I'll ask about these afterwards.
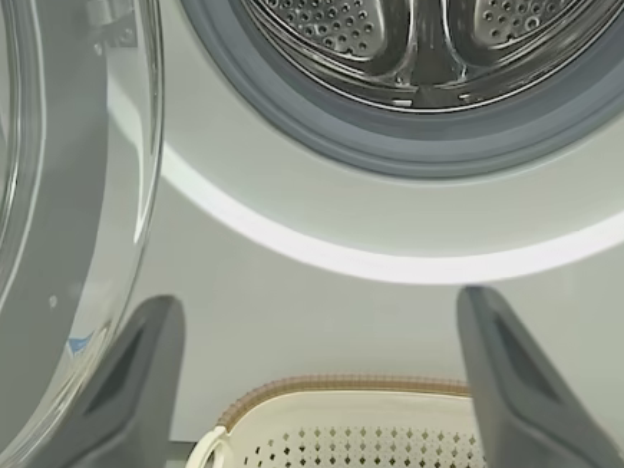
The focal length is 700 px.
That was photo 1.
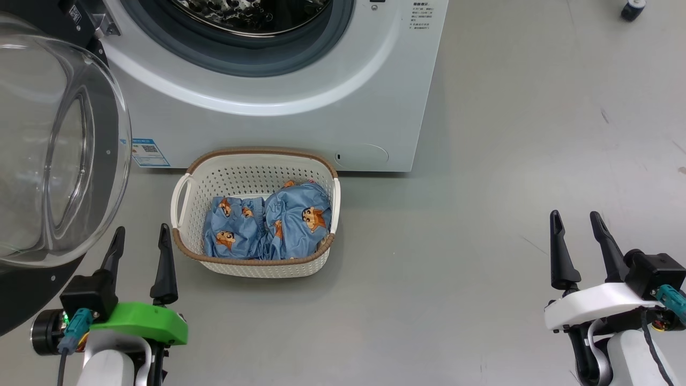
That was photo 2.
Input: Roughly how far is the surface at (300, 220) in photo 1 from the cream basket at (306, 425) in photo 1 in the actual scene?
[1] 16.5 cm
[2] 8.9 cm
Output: [1] 16.5 cm
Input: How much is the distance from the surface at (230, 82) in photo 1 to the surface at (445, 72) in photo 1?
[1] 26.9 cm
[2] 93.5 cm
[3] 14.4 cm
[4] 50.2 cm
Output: [3] 14.4 cm
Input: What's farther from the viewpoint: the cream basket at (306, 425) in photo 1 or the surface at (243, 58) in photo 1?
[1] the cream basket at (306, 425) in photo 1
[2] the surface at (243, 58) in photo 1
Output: [1] the cream basket at (306, 425) in photo 1
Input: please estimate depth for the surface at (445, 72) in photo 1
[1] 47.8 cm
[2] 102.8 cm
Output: [1] 47.8 cm
